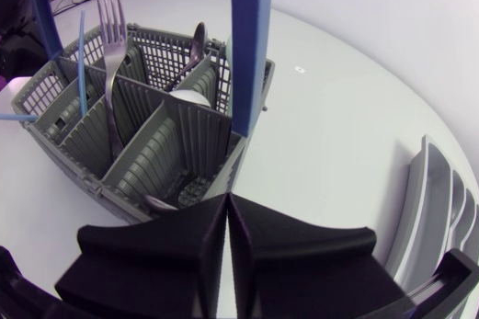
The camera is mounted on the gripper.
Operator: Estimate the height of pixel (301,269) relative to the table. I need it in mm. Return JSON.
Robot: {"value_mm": 163}
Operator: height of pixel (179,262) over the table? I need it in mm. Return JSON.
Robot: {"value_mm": 164}
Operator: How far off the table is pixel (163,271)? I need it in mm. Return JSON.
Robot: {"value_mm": 160}
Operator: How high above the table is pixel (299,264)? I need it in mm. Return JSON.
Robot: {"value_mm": 164}
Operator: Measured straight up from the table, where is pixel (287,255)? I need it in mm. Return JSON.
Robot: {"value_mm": 167}
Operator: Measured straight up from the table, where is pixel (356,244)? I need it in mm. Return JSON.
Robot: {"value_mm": 168}
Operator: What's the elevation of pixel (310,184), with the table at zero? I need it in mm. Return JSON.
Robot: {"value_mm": 0}
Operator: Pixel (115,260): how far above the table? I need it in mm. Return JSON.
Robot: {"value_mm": 159}
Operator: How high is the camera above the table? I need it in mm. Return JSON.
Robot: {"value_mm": 215}
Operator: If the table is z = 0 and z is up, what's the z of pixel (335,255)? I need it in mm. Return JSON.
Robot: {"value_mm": 166}
